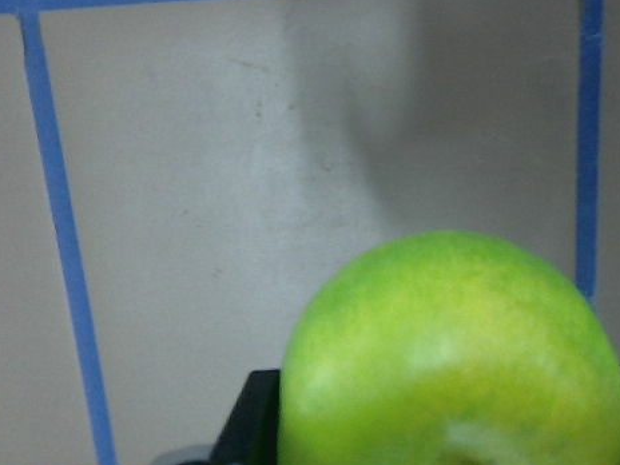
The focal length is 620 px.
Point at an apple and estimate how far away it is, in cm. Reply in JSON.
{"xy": [448, 360], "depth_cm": 11.9}
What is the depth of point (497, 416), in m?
0.12
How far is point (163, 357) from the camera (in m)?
0.30
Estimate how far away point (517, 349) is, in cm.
12.0
